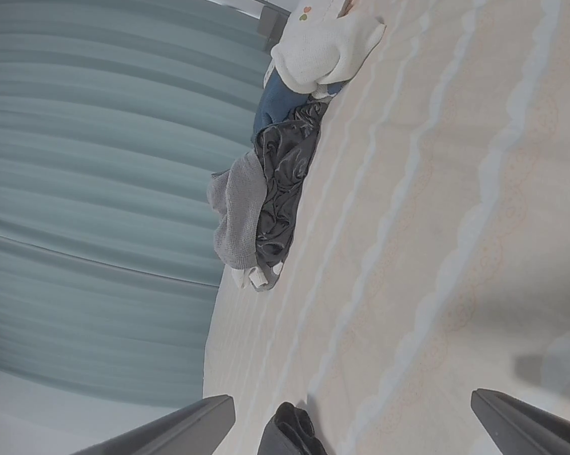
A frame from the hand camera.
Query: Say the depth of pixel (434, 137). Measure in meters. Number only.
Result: 0.167
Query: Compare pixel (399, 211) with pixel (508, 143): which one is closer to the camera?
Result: pixel (508, 143)
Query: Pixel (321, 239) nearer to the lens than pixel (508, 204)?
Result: no
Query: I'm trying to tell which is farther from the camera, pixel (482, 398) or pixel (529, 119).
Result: pixel (529, 119)
